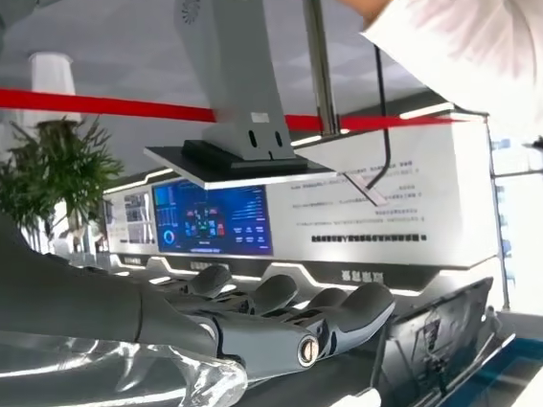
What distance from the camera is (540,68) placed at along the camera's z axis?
57.2cm

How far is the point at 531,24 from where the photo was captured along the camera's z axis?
0.556 meters

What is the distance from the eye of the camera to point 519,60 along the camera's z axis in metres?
0.573

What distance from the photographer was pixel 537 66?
0.572 m

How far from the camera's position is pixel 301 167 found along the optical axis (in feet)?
4.620

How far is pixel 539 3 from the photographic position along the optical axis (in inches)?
21.49
